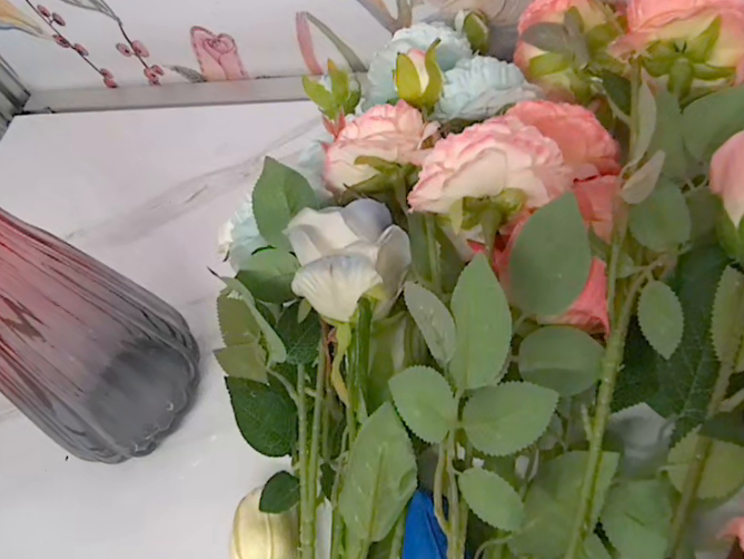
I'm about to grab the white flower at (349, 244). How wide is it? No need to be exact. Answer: roughly 0.05 meters
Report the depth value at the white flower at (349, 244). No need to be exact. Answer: It's roughly 0.35 meters from the lens.
